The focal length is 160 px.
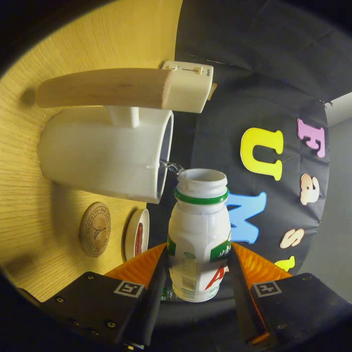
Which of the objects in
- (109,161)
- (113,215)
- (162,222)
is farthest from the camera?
(162,222)

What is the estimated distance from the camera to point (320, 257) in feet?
2.949

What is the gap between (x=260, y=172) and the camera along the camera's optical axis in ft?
2.747

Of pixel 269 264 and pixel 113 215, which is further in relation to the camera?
pixel 113 215

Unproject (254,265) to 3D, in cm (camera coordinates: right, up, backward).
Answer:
(5.3, -7.4, -8.7)

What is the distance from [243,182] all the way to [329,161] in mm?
958

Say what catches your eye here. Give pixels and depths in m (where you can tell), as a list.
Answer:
- worktop [11, 161]
- bottle [199, 230]: 0.101 m
- coaster [95, 229]: 0.211 m
- cup [104, 154]: 0.102 m

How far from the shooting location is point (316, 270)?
891mm

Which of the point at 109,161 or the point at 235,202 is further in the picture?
the point at 235,202

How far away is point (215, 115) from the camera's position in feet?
2.800

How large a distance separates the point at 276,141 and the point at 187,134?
0.581m

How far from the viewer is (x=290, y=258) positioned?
81.2cm

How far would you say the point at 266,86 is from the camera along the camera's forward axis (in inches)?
35.24

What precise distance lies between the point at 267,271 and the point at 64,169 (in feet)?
0.560

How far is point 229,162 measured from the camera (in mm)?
831

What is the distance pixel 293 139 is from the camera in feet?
2.902

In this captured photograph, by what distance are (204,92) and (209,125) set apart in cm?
40.1

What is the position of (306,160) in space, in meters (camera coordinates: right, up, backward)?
(0.931, 0.147, -0.877)
